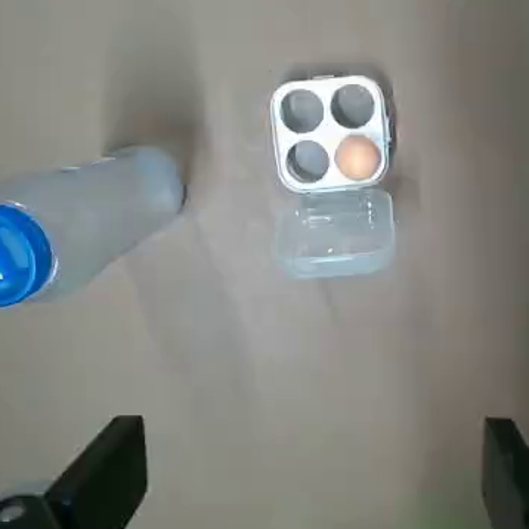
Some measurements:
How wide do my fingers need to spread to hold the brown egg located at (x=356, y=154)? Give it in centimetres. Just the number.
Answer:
4.0
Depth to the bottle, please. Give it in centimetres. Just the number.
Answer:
35.8
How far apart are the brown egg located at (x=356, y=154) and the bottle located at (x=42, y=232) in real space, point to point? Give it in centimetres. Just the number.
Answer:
26.0
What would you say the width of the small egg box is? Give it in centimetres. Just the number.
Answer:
10.7
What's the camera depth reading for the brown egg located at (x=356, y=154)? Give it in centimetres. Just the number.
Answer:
50.9
